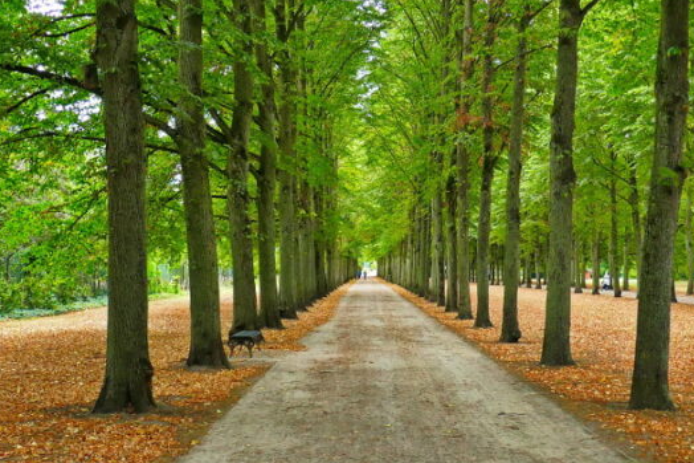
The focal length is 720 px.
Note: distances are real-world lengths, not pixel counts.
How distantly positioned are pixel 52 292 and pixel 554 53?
85.8ft

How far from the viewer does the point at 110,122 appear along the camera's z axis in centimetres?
951

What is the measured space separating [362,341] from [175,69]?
8637 millimetres

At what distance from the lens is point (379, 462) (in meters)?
7.32

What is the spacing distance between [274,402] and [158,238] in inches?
460

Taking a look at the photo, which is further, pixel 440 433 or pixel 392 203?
pixel 392 203

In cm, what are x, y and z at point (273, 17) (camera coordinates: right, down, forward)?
(-204, -599, 1986)

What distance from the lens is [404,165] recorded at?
3213 centimetres

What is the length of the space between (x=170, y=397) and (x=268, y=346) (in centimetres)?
651

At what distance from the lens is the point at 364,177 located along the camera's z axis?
54.9m

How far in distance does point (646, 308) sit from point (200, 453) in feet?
19.3

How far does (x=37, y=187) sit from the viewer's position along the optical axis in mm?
18307

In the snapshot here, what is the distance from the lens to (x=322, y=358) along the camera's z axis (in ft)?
49.9

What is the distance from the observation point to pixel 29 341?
21.1m

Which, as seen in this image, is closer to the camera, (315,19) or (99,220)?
(99,220)

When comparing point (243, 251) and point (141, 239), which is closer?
point (141, 239)

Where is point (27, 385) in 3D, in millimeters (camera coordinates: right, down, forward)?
(-5447, 2592, 12930)

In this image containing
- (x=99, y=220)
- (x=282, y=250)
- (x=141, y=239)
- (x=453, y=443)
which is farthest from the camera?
(x=282, y=250)

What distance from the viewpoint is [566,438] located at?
8204mm

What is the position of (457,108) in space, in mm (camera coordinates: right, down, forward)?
(3344, -3719, 21193)

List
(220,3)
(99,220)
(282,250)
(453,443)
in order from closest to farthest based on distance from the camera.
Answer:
1. (453,443)
2. (220,3)
3. (99,220)
4. (282,250)

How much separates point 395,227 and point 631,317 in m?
20.2

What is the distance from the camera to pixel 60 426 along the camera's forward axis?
362 inches
